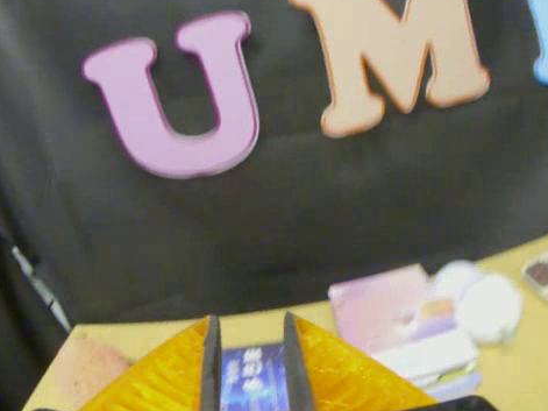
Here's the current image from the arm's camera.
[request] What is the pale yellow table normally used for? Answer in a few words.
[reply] Putting things on.
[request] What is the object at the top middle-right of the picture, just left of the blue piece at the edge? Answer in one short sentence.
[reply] It is an orange letter M.
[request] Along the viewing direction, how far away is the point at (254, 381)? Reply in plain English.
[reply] Somewhere near 50.3 cm.
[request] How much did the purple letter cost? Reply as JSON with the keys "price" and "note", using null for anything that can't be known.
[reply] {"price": null, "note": "The photo doesn't show what the purple letter cost."}
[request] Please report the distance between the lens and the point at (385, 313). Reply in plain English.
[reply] Maybe 51.5 cm.
